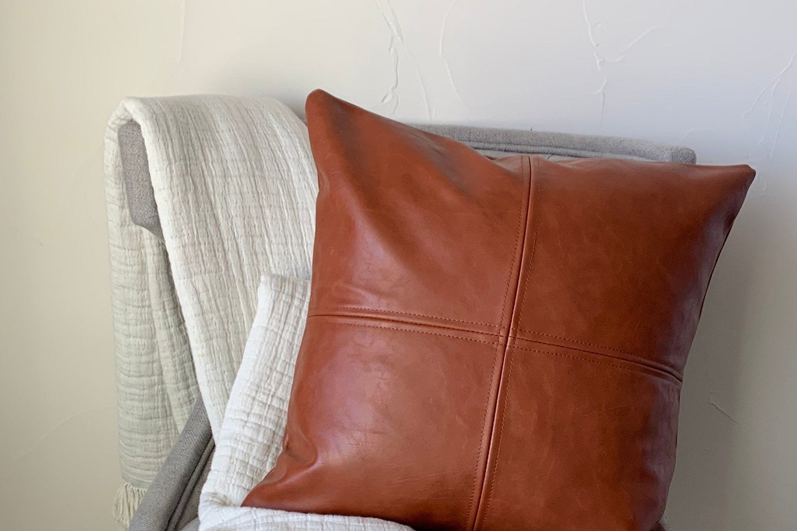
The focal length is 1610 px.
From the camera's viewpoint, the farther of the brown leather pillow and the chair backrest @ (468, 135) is the chair backrest.
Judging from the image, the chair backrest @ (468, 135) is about 0.5m long.
